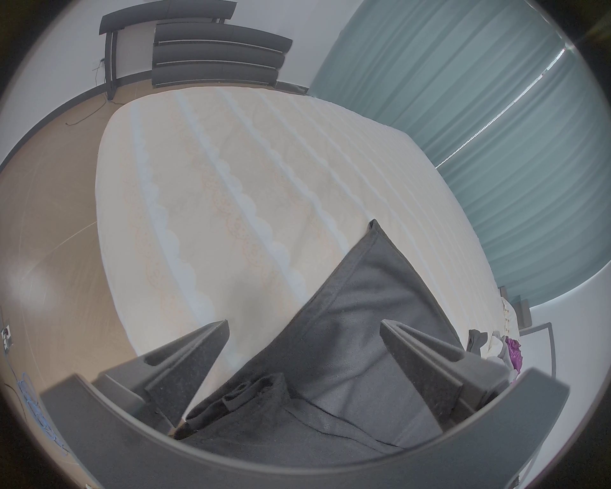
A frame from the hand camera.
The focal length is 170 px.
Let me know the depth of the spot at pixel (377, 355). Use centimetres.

14.7

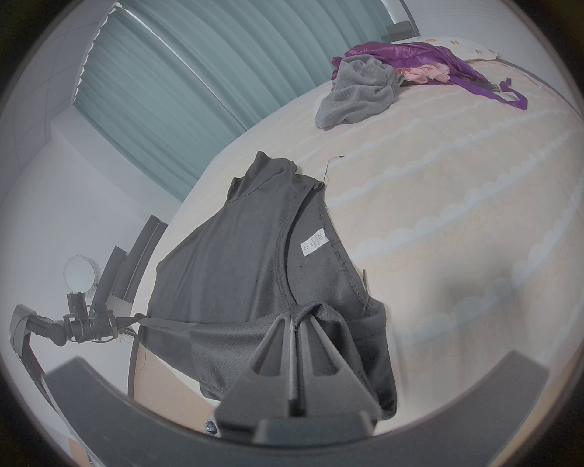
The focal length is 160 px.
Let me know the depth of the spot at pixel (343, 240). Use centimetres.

15.3

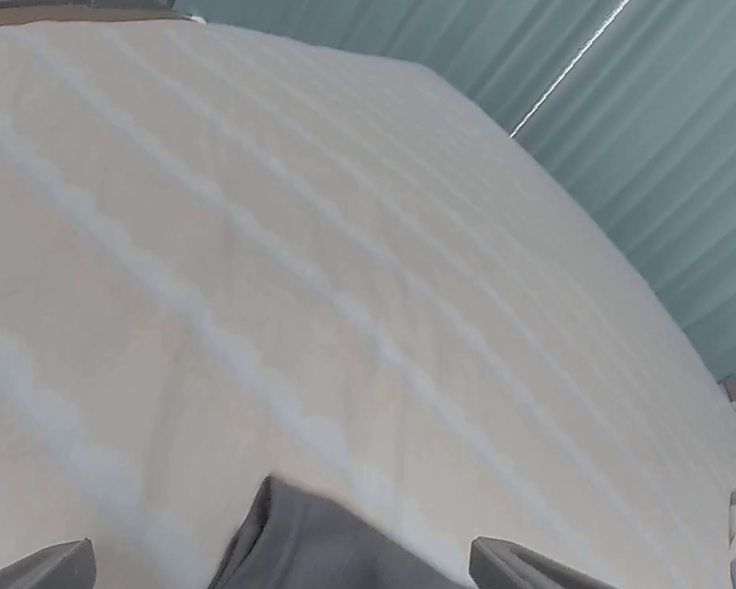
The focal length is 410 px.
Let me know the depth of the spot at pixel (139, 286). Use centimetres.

16.5

